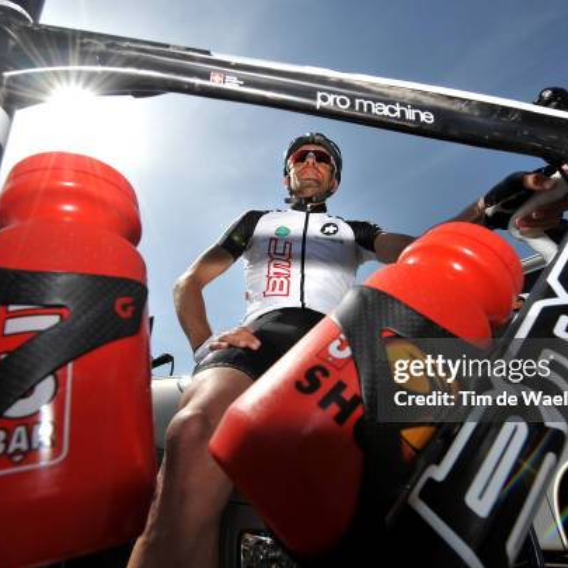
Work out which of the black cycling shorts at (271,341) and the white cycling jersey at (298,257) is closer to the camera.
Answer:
The black cycling shorts.
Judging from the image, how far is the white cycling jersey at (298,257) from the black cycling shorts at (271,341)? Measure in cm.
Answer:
47 centimetres.
